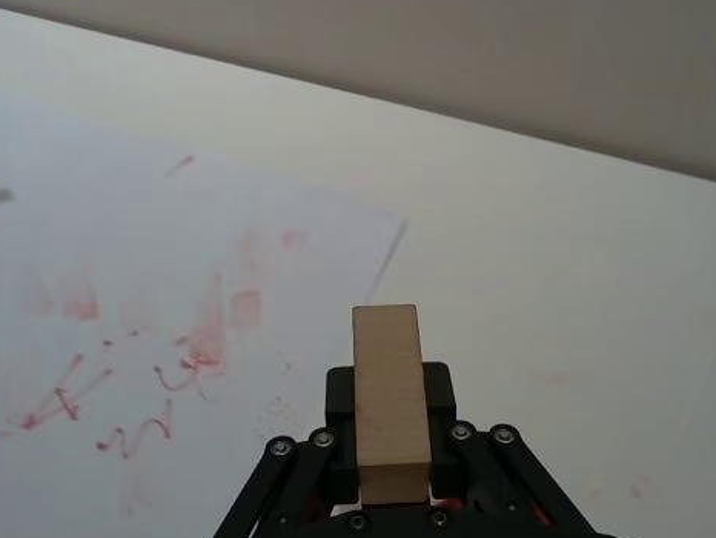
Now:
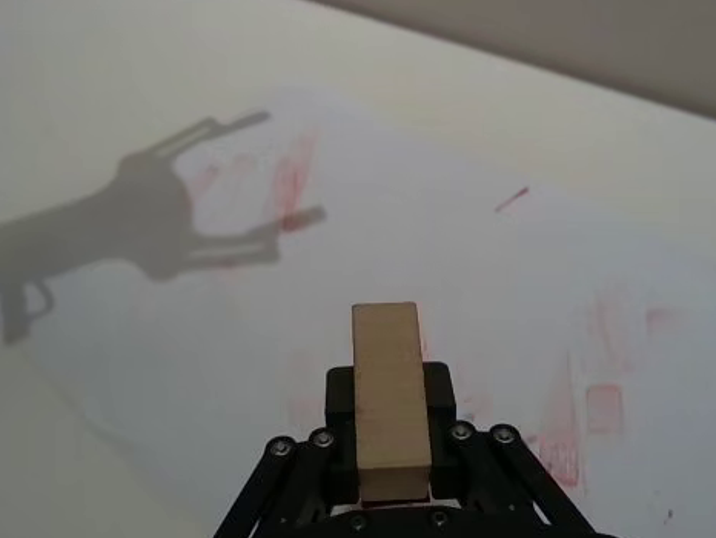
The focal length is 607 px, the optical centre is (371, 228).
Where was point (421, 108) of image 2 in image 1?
[106, 100]
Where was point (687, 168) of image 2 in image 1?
[328, 129]
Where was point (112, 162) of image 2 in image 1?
out of view
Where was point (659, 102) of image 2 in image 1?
[314, 82]
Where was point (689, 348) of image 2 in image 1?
[315, 256]
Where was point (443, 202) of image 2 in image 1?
[121, 174]
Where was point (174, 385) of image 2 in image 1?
out of view
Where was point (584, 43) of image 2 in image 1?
[248, 38]
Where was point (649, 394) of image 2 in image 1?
[281, 292]
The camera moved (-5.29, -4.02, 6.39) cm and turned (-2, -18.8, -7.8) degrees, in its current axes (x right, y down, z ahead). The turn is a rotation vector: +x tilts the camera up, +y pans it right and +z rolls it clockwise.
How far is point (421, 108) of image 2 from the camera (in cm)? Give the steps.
Same point in image 1: (106, 100)
Lens distortion: small
With the camera's turn undone = (106, 100) rotated by (2, 18.8, 7.8) degrees = (338, 69)
Parallax in x = 338 - 421 = -83 px
Pixels from centre = 338 - 371 = -33 px
Depth = (focal length * move right - pixels from centre * move ahead) / parallax = (607 * (-5.29) - (-33) * 6.39) / (-83) = (-3211.03 - (-210.87)) / (-83) = -3000.16 / (-83) = 36.1 cm
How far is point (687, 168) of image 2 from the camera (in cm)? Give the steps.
Same point in image 1: (328, 129)
Lens distortion: small
With the camera's turn undone = (328, 129) rotated by (2, 18.8, 7.8) degrees = (547, 112)
Parallax in x = 547 - 687 = -140 px
Pixels from centre = 547 - 371 = 176 px
Depth = (focal length * move right - pixels from centre * move ahead) / parallax = (607 * (-5.29) - 176 * 6.39) / (-140) = (-3211.03 - 1124.64) / (-140) = -4335.67 / (-140) = 31.0 cm
